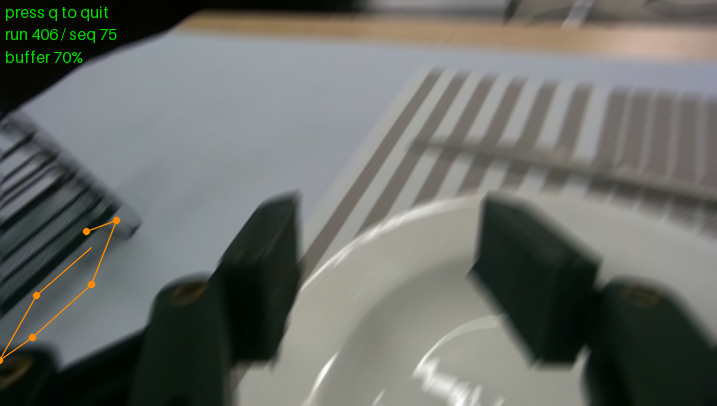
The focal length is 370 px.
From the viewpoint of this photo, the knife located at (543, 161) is 226 millimeters away.
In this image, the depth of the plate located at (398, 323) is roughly 173 millimeters.
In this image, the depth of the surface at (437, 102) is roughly 291 millimeters.
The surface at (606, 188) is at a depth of 207 millimeters.
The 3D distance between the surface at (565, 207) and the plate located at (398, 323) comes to 100 millimeters.
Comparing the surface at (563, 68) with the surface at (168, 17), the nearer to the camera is the surface at (563, 68).
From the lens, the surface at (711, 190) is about 190 millimeters away.
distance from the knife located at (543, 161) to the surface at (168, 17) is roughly 1475 millimeters
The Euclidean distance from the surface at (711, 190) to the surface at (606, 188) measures 46 millimeters.
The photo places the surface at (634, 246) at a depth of 161 millimeters.
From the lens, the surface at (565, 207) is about 180 millimeters away.
